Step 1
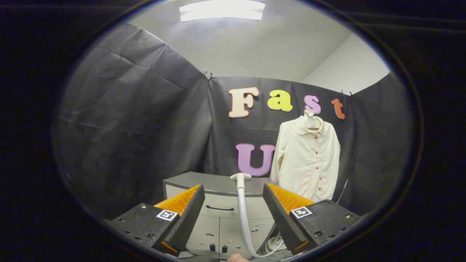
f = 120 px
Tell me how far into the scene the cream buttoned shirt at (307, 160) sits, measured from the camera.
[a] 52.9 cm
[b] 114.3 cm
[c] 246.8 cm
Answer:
a
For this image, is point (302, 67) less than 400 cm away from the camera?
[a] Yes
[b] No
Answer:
a
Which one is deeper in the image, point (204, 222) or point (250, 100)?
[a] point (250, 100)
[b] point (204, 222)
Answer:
a
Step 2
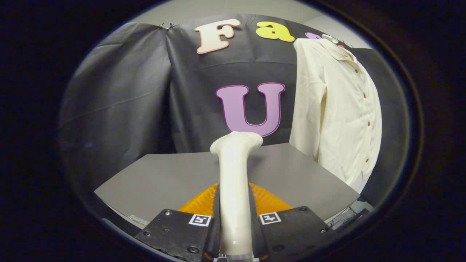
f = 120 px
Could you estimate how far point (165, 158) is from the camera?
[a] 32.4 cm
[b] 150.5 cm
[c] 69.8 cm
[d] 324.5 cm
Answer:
a
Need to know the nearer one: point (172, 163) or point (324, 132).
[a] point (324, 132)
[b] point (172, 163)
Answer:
a
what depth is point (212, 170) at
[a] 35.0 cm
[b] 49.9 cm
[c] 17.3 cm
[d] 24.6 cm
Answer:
d
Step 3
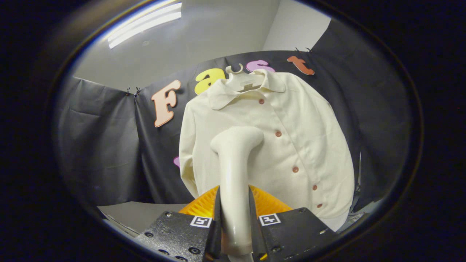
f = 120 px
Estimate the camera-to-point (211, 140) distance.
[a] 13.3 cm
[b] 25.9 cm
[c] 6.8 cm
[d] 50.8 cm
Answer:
b
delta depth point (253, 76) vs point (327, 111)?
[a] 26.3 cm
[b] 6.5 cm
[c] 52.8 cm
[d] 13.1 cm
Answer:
b
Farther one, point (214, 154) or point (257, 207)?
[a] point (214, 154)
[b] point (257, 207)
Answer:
a
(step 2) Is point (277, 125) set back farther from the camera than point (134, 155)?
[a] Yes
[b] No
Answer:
a
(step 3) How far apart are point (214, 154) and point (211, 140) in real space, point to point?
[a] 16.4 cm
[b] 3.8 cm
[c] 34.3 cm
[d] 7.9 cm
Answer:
b
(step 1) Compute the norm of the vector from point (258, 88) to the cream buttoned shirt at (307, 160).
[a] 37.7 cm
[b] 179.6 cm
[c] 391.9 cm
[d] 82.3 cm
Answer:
d
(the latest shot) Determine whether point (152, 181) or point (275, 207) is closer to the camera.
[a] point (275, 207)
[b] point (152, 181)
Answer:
a
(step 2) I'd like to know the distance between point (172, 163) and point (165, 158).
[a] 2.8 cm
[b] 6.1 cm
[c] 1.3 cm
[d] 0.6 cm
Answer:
b
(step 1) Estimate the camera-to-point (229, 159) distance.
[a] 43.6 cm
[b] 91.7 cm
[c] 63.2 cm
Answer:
b
